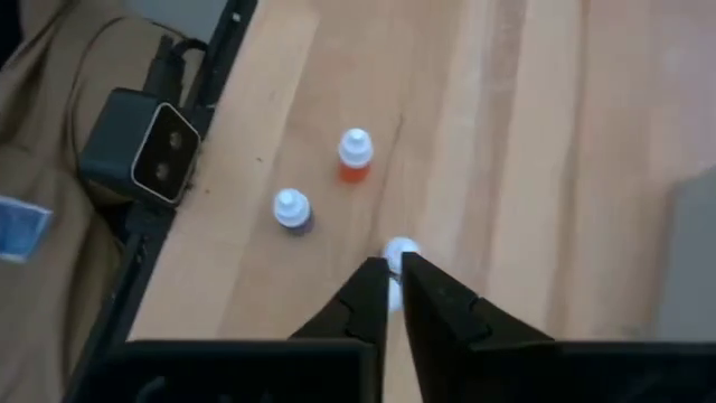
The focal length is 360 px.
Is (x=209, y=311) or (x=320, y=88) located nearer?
(x=209, y=311)

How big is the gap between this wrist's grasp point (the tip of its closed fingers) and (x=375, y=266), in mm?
19

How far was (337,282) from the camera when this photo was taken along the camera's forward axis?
0.666 ft

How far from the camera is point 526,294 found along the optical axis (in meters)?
0.209

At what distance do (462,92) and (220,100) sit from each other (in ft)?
0.510

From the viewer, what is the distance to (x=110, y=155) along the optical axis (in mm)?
158

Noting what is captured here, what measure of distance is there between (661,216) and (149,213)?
31.0cm

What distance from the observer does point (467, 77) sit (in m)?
0.243

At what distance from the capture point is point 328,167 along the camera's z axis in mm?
219

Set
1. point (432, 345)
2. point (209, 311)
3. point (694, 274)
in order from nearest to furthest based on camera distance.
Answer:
point (432, 345), point (209, 311), point (694, 274)

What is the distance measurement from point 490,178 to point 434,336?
174 millimetres

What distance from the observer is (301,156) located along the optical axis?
22.0 centimetres

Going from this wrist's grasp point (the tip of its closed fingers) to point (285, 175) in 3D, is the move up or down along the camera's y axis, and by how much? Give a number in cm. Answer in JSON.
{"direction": "up", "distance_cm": 3.5}

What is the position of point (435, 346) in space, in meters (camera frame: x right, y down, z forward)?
(0.015, 0.028, 0.071)

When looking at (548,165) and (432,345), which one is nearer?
(432,345)

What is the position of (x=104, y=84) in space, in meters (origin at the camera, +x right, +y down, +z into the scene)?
(-0.316, -0.148, 0.446)

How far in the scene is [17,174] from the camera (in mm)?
418

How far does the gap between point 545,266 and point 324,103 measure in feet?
0.547

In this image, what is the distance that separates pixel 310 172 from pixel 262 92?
6.2 centimetres

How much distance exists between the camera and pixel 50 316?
39.1cm

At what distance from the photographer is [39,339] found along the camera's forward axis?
15.02 inches

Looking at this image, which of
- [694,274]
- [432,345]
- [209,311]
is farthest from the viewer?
[694,274]

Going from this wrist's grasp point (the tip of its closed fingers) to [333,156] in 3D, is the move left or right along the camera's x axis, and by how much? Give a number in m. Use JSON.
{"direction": "left", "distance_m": 0.026}

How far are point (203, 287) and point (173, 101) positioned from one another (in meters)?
0.100

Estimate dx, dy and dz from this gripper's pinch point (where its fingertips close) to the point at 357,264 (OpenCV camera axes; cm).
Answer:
(-1.2, 1.6, 9.7)

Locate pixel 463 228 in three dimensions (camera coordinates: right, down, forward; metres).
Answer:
(0.062, 0.015, 0.216)

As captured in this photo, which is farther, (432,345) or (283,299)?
(283,299)
